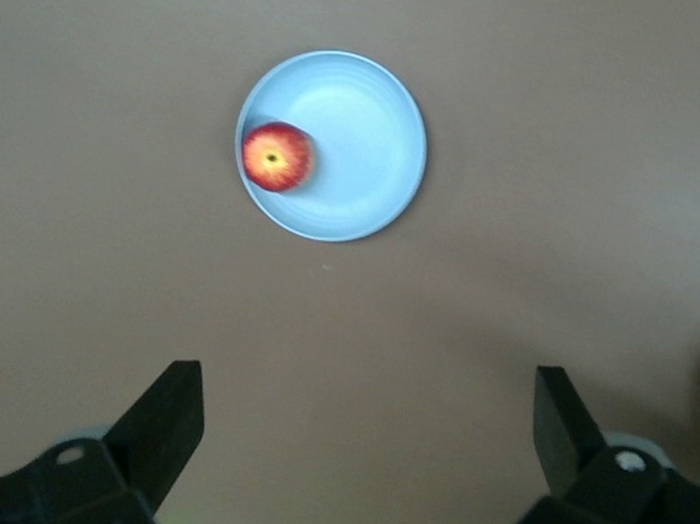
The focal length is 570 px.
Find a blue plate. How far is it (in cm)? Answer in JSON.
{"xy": [360, 114], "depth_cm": 60.4}
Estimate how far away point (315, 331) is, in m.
0.635
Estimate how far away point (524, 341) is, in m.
0.625
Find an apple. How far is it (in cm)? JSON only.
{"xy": [275, 149], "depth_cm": 55.6}
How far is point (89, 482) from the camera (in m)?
0.096
